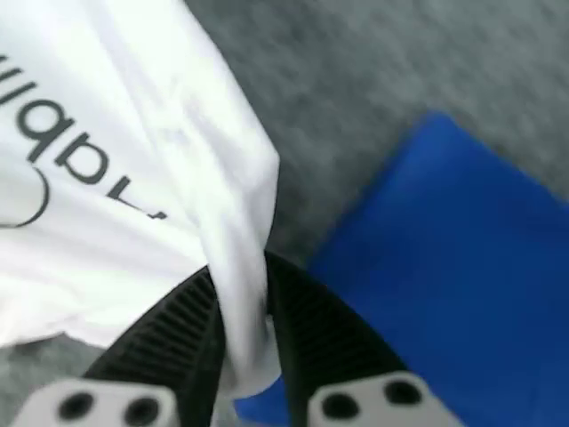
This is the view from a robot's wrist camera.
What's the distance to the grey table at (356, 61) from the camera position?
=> Approx. 14.3 centimeters
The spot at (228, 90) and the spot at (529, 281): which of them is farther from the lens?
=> The spot at (529, 281)
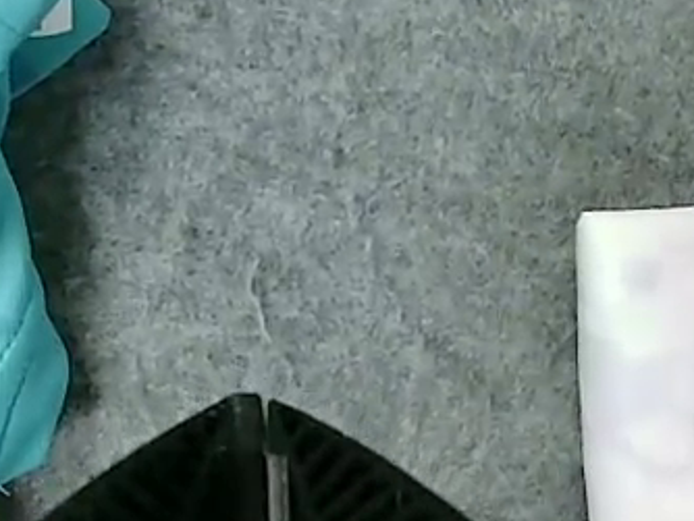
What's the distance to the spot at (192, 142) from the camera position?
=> Approx. 24.6 centimeters
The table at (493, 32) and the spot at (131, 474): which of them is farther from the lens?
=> The table at (493, 32)
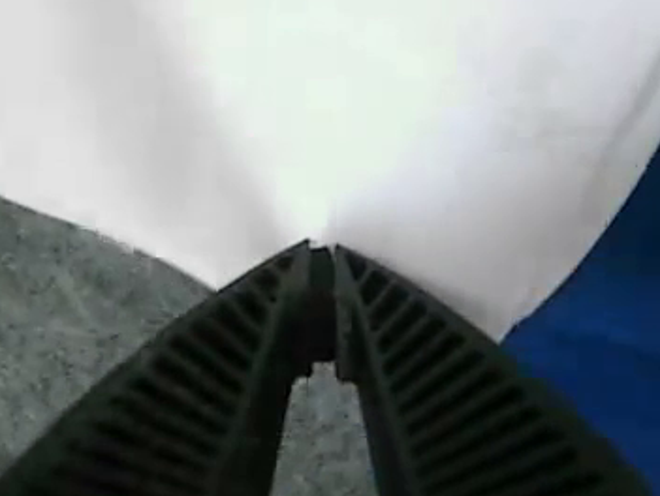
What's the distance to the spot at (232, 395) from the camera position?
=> Approx. 10.1 centimeters
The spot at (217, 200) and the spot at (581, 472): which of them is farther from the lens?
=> The spot at (217, 200)
